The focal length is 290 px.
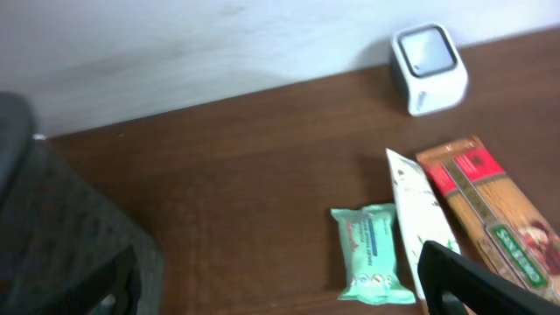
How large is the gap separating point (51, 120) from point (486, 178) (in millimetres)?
813

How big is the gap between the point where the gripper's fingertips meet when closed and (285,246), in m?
0.327

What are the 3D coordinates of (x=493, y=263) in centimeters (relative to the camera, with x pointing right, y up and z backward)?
(24.6, -12.2, -32.5)

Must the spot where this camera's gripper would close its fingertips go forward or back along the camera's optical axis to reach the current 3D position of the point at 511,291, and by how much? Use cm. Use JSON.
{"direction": "back", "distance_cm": 3.1}

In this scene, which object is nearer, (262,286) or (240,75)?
(262,286)

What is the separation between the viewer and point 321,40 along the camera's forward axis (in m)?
0.506

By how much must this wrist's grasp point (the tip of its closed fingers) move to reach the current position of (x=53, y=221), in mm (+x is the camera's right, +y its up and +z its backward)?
(-190, -20, -141)

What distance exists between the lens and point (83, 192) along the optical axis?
281 mm

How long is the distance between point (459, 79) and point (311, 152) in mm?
252

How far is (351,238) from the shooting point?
0.360 metres

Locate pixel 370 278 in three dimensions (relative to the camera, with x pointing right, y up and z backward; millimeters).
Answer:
(104, -139, -327)

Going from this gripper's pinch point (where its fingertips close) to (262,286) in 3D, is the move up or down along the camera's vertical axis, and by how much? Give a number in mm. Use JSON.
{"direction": "down", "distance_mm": 141}

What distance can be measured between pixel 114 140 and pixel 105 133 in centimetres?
3.9

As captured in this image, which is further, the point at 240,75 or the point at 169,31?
the point at 240,75

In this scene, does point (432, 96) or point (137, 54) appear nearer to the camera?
point (432, 96)

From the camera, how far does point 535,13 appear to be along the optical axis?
1.632ft

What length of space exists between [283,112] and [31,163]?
39.2 centimetres

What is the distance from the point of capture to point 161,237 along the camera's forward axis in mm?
457

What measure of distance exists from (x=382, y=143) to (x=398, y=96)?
10.5 cm

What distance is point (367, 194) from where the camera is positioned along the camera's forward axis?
424 millimetres

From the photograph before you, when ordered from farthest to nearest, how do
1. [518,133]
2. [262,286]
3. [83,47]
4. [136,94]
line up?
[136,94] > [83,47] > [518,133] > [262,286]

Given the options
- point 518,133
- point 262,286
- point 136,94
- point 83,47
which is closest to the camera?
point 262,286

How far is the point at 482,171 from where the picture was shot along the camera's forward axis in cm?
37.0

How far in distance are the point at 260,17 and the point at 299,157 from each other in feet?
0.776

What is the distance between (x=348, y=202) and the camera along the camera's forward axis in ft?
1.391

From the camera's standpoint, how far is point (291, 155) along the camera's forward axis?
0.489m

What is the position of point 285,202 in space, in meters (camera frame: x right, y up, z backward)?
(0.007, -0.069, -0.445)
